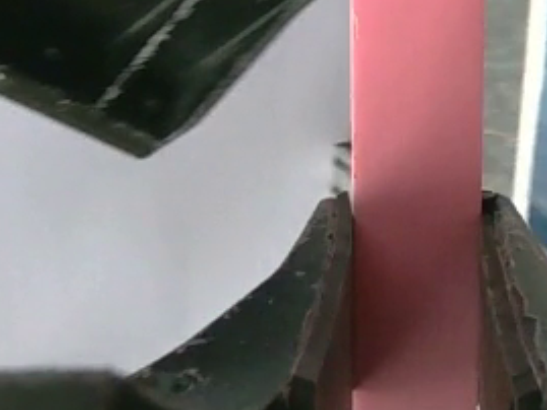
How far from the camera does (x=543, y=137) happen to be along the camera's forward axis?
55.2 centimetres

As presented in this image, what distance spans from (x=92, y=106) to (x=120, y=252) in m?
0.623

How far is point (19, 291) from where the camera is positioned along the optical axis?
32.10 inches

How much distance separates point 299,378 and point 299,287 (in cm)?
2.7

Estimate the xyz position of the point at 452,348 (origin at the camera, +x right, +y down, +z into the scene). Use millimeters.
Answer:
(28, 22, 137)

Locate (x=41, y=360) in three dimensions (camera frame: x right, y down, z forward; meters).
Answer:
(-0.199, 0.136, 0.848)

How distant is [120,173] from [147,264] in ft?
0.310

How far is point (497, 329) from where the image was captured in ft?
0.286

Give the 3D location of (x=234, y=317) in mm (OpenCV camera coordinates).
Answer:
(-3, 12, 96)

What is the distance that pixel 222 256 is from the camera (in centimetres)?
87.6

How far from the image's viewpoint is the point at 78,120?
0.745 ft

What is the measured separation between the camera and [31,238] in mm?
801

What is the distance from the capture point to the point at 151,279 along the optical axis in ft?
2.812

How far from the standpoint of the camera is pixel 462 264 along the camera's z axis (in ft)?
0.438

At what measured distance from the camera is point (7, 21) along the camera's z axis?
210 millimetres
